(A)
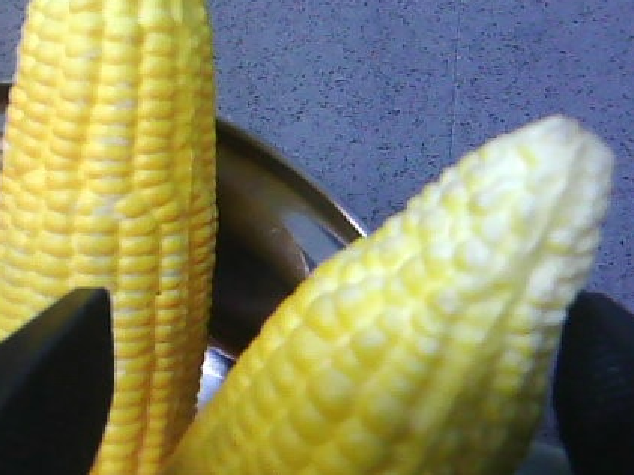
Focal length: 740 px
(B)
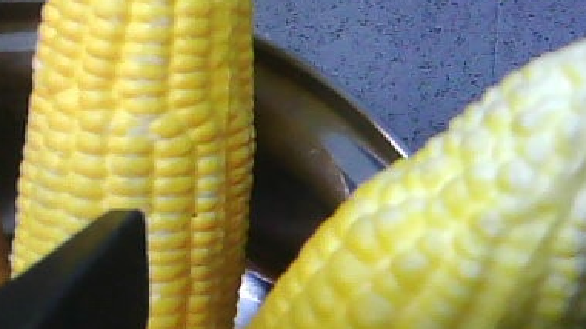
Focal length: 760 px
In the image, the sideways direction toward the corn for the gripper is left.
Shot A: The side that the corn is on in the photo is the left.
